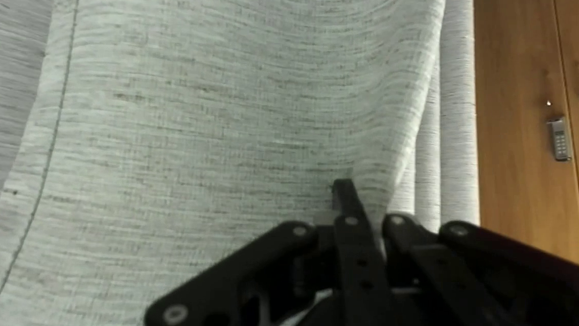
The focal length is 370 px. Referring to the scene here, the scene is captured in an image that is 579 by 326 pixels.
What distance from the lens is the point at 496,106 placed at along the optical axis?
1.31 metres

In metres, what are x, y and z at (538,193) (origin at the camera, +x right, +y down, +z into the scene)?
(0.775, 0.096, 1.188)

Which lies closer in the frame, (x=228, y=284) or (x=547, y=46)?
(x=228, y=284)

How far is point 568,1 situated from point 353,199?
139.4 cm

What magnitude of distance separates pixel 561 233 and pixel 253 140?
50.19 inches

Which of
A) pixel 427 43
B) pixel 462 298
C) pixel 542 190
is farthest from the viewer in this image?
pixel 542 190

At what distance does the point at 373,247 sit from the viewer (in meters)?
0.11

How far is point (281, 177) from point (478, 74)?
1.41 m

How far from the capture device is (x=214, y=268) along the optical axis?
0.10 m

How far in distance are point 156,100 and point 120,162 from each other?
3.3cm

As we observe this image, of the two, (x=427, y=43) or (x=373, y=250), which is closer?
(x=373, y=250)

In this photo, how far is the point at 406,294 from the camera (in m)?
0.10

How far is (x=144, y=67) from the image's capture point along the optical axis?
0.18 meters

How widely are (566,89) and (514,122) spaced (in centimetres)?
16.8

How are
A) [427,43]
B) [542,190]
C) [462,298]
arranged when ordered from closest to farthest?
[462,298] < [427,43] < [542,190]

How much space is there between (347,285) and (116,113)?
13.7cm

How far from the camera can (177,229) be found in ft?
0.57

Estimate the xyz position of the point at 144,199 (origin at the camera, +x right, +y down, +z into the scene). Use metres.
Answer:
(-0.067, 0.017, 0.172)

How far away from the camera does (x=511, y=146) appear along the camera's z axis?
4.152 feet

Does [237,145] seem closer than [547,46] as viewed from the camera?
Yes

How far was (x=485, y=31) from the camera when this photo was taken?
4.447ft

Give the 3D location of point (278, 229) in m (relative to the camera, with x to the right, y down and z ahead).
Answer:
(-0.004, 0.022, 0.122)

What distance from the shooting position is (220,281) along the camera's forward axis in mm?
97
